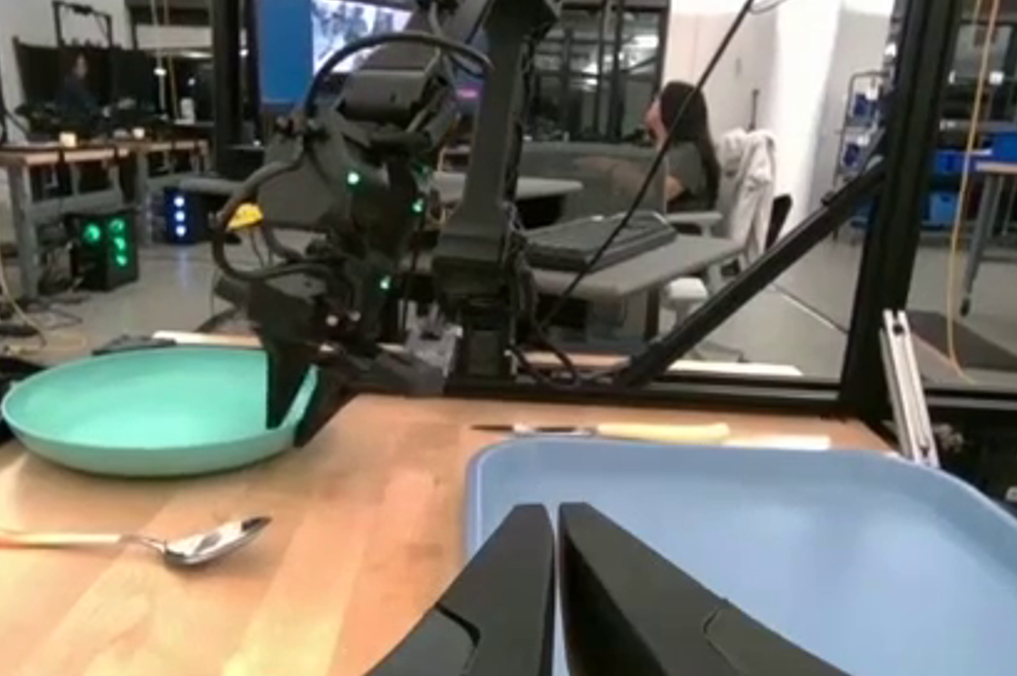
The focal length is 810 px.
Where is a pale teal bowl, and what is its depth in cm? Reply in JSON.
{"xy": [150, 413], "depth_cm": 69.5}
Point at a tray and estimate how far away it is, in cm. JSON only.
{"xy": [864, 552], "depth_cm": 51.8}
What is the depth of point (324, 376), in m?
0.582
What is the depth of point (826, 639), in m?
0.429
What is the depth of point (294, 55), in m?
1.231
